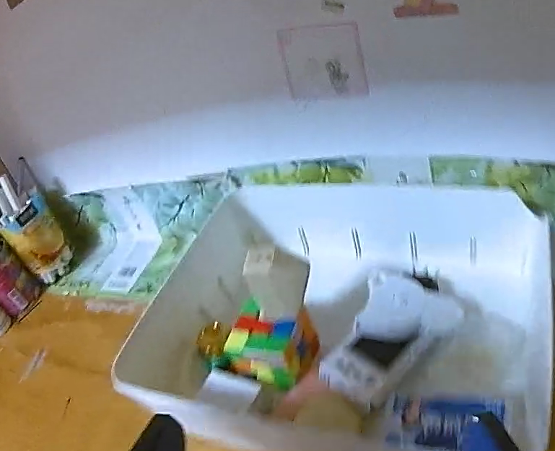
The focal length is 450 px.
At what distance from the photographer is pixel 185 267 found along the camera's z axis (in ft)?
1.33

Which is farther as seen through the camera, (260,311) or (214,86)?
(214,86)

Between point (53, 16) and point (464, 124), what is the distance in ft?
1.48

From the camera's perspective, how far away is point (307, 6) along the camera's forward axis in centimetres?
34.1

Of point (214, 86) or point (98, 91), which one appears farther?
point (98, 91)

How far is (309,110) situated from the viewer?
1.329ft

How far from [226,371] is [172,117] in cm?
27.3

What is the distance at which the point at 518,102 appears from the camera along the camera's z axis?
0.32m

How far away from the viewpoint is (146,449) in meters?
0.09

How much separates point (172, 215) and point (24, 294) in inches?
10.90

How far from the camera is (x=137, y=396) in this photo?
0.30 m

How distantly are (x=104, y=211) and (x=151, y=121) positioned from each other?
19.7 centimetres

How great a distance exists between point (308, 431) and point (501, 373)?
0.17 metres

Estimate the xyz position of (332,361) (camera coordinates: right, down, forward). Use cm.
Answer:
(4.0, 10.0, 31.5)

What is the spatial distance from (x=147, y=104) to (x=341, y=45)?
0.740 feet

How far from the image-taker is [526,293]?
34.4cm

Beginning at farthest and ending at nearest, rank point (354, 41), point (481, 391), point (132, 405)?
point (132, 405) → point (354, 41) → point (481, 391)

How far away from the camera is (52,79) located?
1.606 feet

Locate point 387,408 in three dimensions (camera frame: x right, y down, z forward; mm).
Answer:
(74, 123, 277)

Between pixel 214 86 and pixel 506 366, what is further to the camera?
pixel 214 86

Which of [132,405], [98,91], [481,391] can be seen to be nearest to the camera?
[481,391]

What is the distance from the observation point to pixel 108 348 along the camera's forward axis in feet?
1.55

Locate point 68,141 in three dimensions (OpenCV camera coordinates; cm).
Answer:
(-28.2, -12.2, 55.0)
